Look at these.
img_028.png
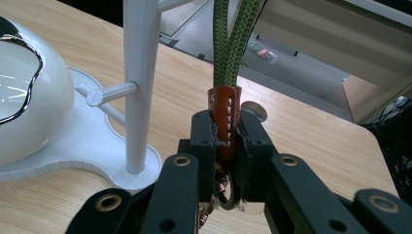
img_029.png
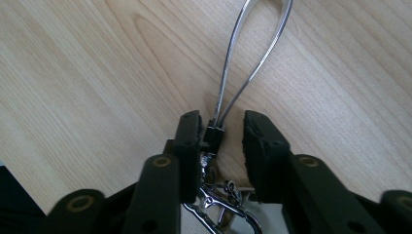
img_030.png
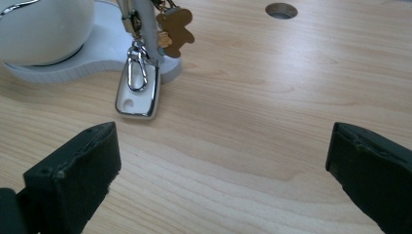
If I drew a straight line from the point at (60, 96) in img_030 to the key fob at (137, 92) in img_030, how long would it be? 9.8 centimetres
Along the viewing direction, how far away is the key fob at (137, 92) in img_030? 21.2 centimetres
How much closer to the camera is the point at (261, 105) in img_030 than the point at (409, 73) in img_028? 101.0 centimetres
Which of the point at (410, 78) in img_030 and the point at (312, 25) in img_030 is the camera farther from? the point at (312, 25) in img_030
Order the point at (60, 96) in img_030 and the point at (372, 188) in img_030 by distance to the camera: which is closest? the point at (372, 188) in img_030
